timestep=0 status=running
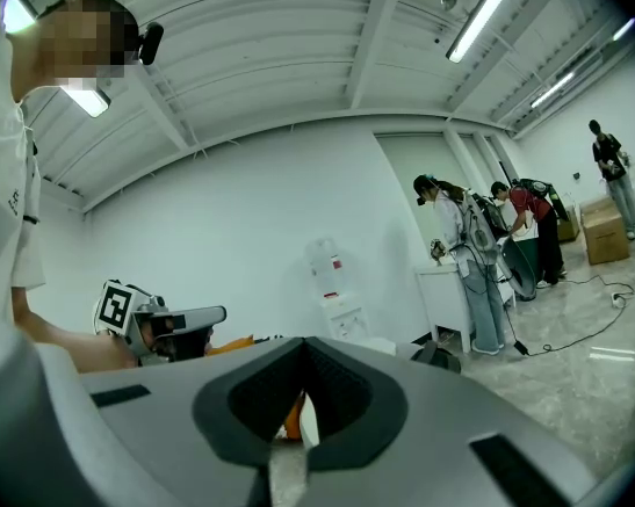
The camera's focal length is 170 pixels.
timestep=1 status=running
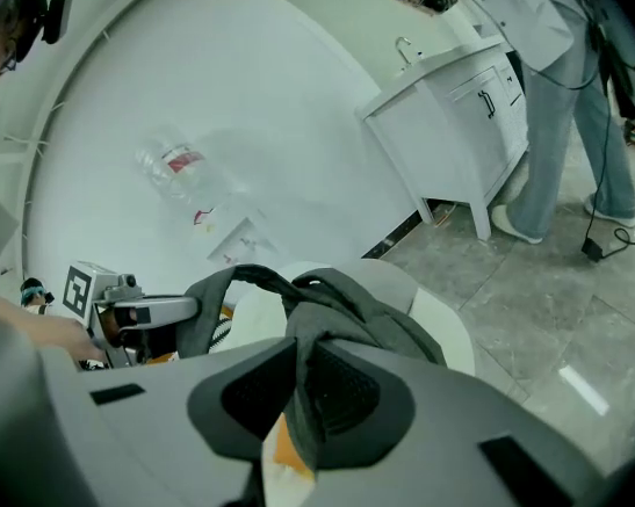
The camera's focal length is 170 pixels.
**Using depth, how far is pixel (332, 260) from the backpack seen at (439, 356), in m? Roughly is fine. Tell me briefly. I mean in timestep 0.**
The distance is about 1.0 m.

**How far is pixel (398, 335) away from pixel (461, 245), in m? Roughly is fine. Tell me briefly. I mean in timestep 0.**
I get 1.0 m.

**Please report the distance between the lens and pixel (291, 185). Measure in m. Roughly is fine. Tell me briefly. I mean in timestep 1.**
About 0.9 m from the camera.

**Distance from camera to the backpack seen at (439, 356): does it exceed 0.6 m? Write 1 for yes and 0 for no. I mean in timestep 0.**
1

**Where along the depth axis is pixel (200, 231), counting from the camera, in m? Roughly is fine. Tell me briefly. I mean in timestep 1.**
It's about 0.6 m away.

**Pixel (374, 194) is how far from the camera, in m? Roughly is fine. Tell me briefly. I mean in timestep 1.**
About 1.0 m from the camera.

